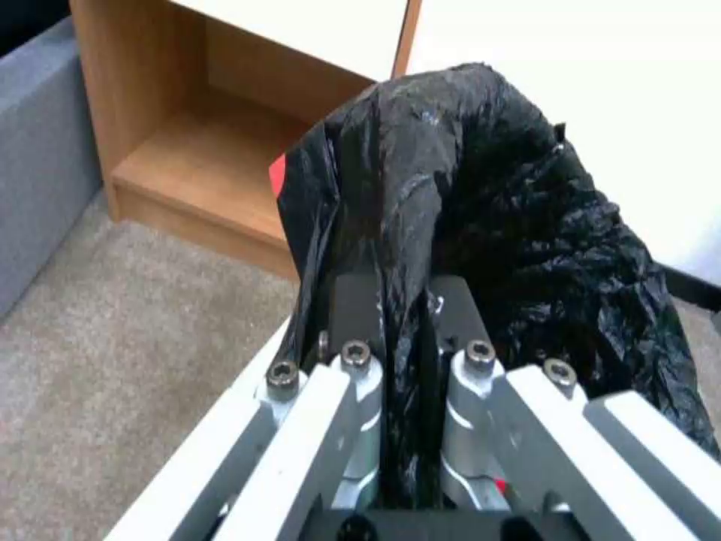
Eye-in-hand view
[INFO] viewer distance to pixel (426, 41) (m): 0.68
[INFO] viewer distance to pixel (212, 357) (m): 0.49
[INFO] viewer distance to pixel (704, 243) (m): 0.79
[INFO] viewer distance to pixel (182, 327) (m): 0.50
